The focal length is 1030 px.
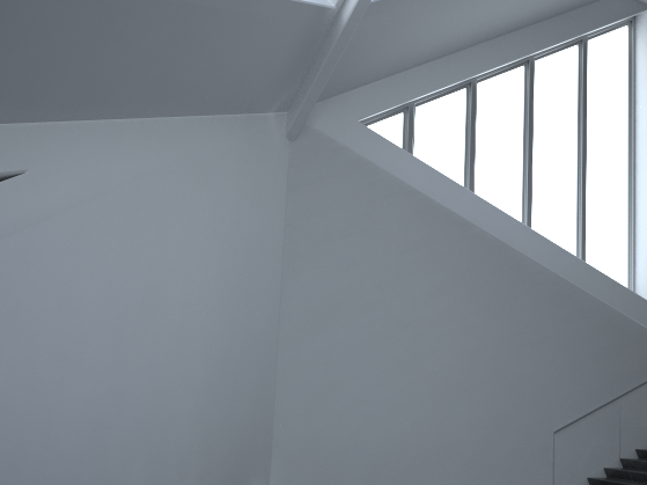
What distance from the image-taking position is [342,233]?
53.0 feet

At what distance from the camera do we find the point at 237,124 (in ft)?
47.2

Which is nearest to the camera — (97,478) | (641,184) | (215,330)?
(97,478)

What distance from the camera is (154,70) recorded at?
38.2 ft

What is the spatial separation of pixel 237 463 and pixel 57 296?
466cm

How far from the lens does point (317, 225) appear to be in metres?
16.0

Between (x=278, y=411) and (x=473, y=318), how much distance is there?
3831 mm

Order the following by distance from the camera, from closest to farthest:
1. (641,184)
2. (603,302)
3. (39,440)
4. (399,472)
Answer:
(39,440), (399,472), (603,302), (641,184)

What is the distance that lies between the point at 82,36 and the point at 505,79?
10.4m

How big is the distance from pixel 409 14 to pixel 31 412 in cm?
860

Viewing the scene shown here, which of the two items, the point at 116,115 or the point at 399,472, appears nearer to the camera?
the point at 116,115

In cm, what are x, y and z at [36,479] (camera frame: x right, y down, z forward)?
(-277, 230, 1015)

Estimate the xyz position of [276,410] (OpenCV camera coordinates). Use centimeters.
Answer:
(-70, 249, 1529)

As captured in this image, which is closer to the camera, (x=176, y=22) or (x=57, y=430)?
(x=57, y=430)

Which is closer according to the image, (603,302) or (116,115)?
(116,115)

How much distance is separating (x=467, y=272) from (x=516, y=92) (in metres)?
3.90

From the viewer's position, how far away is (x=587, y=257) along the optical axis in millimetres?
19092

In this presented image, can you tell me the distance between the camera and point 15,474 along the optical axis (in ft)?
32.4

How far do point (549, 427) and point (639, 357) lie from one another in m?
2.48

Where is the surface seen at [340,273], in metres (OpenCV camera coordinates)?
(0.28, 0.49, 16.05)

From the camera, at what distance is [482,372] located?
17.0 meters

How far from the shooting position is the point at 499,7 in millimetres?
17145

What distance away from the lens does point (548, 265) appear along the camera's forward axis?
17889 mm
